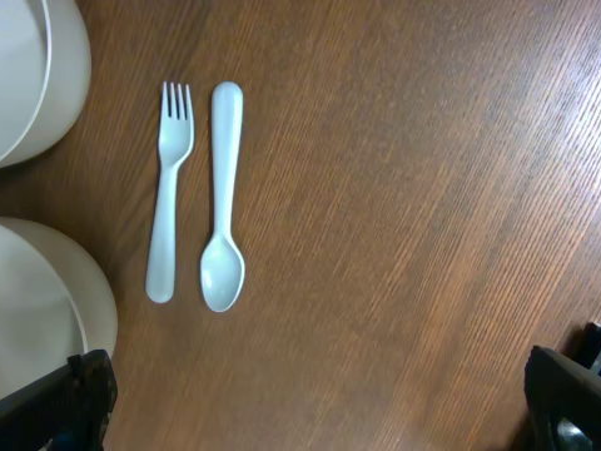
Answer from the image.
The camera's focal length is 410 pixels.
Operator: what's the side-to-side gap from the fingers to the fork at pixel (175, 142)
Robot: 9.7cm left.
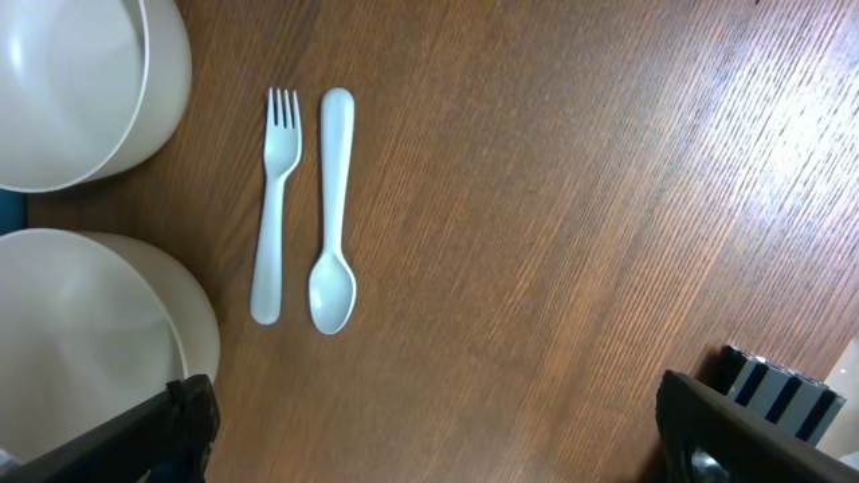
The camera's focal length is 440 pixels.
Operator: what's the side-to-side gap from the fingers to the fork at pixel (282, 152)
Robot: 9.7cm left.
